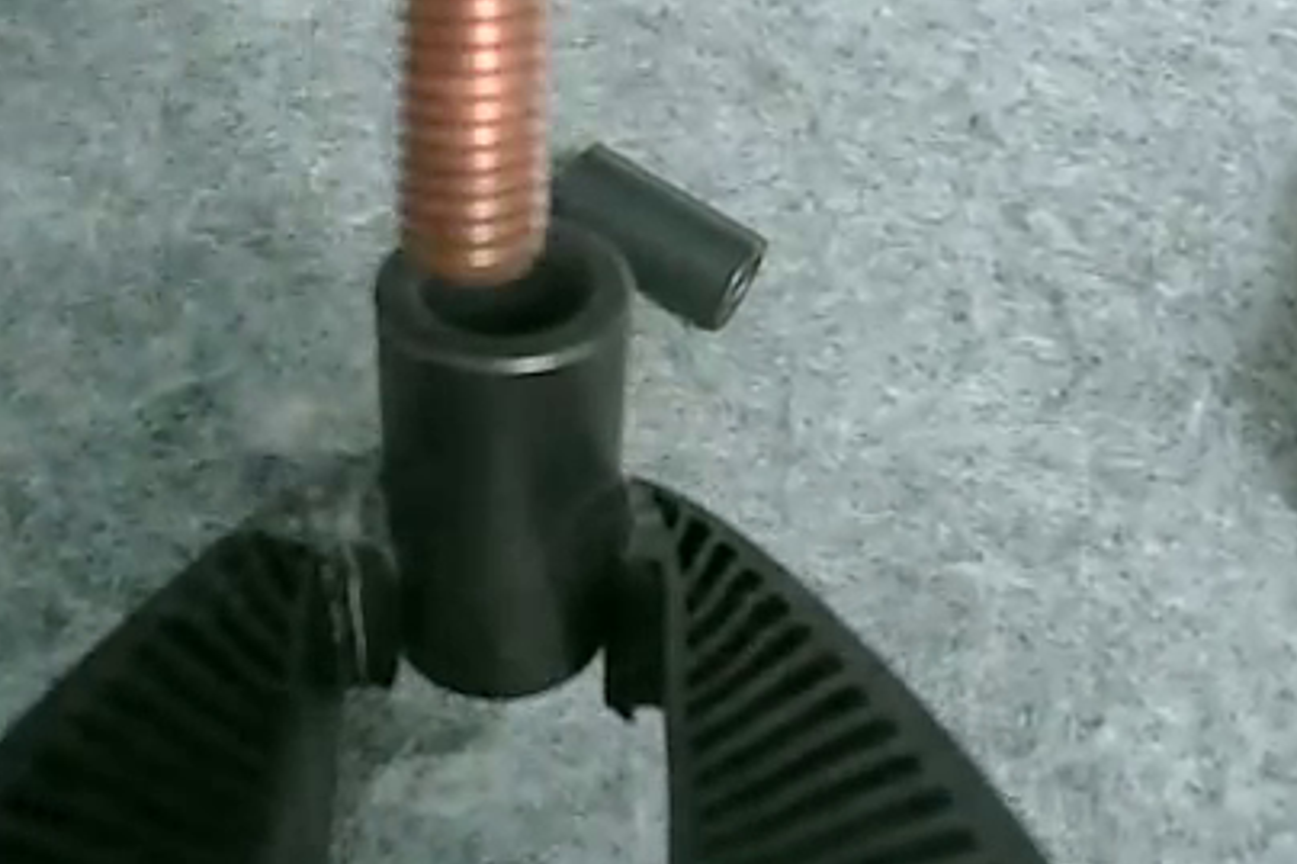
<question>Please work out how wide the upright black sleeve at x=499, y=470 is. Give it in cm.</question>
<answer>1.8</answer>
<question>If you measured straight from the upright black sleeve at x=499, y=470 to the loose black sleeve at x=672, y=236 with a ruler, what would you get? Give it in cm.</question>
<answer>13.4</answer>
